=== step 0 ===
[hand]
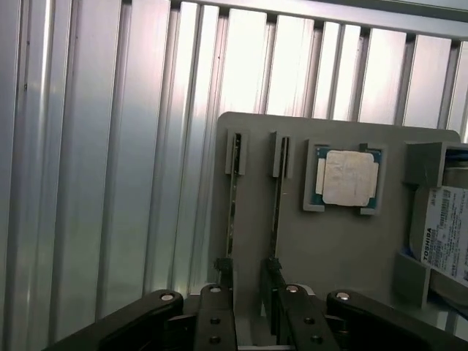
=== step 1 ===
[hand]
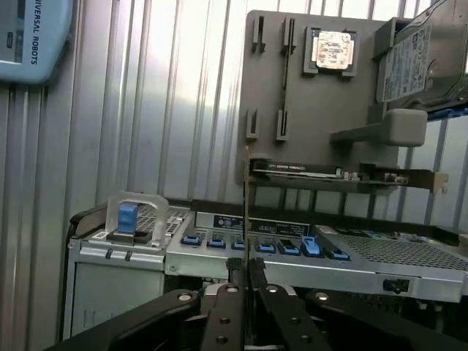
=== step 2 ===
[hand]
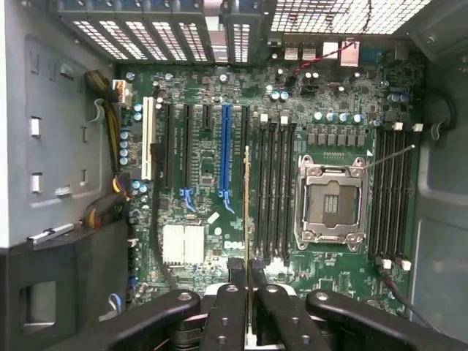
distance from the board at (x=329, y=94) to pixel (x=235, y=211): 16.1 cm
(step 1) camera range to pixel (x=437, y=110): 25.3 cm
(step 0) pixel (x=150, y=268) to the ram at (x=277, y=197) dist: 12.6 cm
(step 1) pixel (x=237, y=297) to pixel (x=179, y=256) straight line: 11.4 cm
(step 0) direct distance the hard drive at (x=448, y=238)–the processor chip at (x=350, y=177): 7.7 cm
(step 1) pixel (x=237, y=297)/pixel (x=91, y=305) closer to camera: Pixel (x=237, y=297)
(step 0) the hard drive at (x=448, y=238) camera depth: 19.8 cm
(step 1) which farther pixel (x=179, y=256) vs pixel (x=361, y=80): Pixel (x=361, y=80)
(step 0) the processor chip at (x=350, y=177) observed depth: 22.8 cm
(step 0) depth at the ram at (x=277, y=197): 22.8 cm
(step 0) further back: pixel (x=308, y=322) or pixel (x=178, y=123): Pixel (x=178, y=123)
